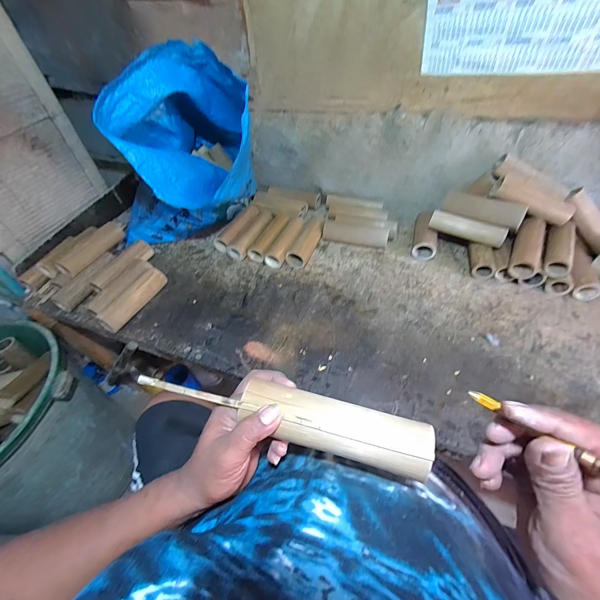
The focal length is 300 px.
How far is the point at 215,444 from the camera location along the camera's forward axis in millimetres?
274

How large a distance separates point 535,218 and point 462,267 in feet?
0.65

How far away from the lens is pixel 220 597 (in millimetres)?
190

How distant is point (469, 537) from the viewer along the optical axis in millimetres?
278

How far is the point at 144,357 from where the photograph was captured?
43.44 inches

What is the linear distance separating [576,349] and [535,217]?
33.3cm

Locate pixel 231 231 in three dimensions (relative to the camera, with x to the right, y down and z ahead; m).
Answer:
(-0.199, -0.200, 0.883)

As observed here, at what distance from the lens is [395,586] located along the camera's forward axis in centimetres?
21.8

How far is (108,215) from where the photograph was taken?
3.418 ft

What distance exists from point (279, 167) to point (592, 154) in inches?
32.91

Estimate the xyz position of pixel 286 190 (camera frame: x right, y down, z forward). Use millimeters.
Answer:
(-48, -380, 1056)

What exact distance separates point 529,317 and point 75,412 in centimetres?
111.4

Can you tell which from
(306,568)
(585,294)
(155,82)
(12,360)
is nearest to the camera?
(306,568)

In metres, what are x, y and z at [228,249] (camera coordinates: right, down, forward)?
(-0.202, -0.144, 0.858)

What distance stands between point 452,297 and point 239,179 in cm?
61.2

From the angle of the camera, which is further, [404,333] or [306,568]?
[404,333]

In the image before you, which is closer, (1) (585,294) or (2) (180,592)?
(2) (180,592)

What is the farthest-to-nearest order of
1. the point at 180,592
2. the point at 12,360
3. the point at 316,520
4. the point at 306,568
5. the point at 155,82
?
the point at 12,360
the point at 155,82
the point at 316,520
the point at 306,568
the point at 180,592

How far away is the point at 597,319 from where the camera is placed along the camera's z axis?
26.33 inches

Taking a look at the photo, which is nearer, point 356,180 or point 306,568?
point 306,568

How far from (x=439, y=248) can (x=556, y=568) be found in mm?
791

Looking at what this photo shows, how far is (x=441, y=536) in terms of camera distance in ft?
0.86

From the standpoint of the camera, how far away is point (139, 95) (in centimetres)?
62.7
